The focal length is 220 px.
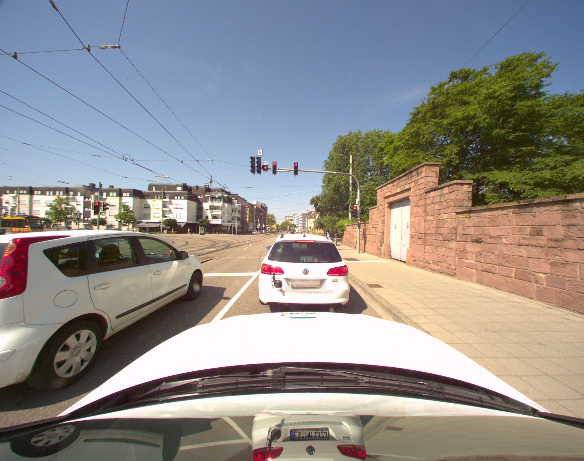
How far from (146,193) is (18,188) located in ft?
110

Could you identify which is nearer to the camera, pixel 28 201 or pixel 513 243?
pixel 513 243

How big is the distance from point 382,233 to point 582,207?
26.8ft

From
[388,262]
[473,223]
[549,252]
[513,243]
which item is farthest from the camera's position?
[388,262]

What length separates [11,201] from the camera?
203 feet

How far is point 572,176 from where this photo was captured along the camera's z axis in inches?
362

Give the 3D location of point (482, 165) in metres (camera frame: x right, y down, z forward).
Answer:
(10.61, -3.58, 12.45)

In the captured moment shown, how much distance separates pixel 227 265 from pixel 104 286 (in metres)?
6.92

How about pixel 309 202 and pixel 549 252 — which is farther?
pixel 309 202

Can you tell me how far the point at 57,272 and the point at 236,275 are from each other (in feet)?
16.9

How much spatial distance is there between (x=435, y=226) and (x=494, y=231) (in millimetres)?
2181

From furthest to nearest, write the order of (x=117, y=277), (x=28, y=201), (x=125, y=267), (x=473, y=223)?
1. (x=28, y=201)
2. (x=473, y=223)
3. (x=125, y=267)
4. (x=117, y=277)

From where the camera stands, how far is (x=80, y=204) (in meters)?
61.8

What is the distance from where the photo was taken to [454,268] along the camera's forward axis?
21.0 ft

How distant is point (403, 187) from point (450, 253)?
3914 mm

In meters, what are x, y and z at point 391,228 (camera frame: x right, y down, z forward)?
(4.97, -0.04, 11.42)

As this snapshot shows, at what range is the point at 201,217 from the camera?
71.2 m

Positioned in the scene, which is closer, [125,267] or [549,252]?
[125,267]

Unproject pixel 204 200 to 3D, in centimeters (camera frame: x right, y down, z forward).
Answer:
(-2984, -928, 7108)

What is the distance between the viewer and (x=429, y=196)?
7.69m

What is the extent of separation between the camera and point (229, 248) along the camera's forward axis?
18624 millimetres

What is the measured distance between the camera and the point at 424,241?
25.9 ft

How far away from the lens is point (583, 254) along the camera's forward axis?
3552 millimetres
